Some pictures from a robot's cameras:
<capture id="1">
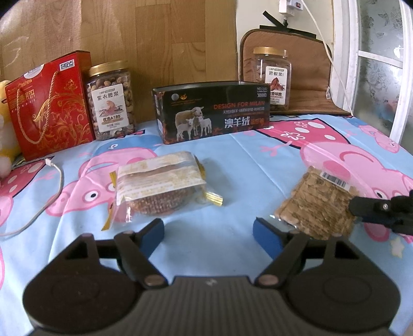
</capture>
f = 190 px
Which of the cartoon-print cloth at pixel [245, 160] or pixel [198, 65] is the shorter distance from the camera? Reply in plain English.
Should be the cartoon-print cloth at pixel [245, 160].
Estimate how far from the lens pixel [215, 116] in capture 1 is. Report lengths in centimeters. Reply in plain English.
Around 29.4 cm.
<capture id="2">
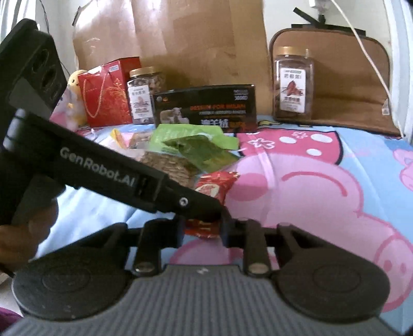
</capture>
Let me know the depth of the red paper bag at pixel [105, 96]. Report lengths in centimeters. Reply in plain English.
It's about 49.1 cm away.
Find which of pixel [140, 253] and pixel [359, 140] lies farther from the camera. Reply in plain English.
Pixel [359, 140] is the more distant one.
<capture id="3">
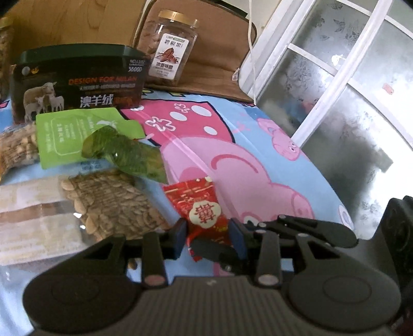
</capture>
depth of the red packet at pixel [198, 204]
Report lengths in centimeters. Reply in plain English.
About 16.0 cm.
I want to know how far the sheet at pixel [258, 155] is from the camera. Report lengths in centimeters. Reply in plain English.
It's roughly 30.9 cm from the lens.
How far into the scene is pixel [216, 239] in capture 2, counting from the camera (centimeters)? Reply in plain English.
Estimated at 14.0 cm.
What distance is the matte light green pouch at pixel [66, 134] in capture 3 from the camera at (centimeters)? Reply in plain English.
Estimated at 14.1 cm.
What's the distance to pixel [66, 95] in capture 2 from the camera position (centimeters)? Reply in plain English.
Pixel [66, 95] in capture 2 sits about 49.3 cm away.
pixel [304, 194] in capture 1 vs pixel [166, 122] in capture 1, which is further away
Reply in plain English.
The more distant is pixel [166, 122] in capture 1.
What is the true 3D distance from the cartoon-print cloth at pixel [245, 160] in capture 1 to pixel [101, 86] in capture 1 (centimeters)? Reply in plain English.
About 28.8 cm apart.
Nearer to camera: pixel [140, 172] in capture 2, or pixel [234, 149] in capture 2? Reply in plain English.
The closer one is pixel [140, 172] in capture 2.
